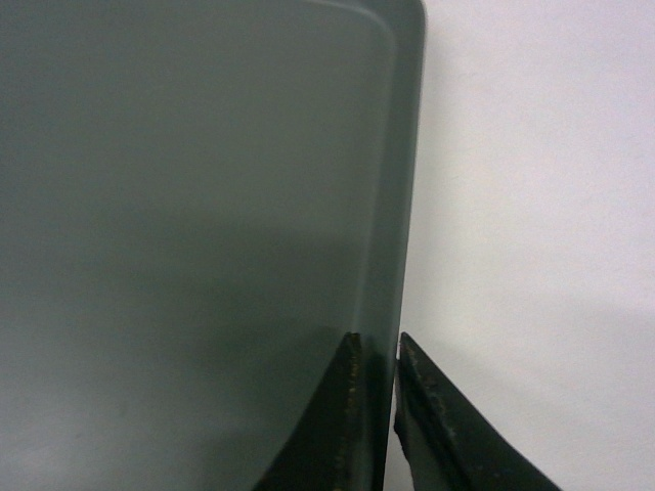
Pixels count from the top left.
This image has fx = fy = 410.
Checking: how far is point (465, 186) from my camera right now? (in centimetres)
around 14.0 centimeters
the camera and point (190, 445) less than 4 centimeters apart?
no
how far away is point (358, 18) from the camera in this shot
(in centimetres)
around 16.5 centimeters
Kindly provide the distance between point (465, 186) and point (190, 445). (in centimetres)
around 11.3 centimeters
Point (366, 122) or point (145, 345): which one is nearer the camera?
point (145, 345)
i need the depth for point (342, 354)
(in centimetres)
around 8.6 centimeters
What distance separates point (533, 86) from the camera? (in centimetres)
around 16.3 centimeters
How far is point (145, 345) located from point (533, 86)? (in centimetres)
around 16.7 centimeters
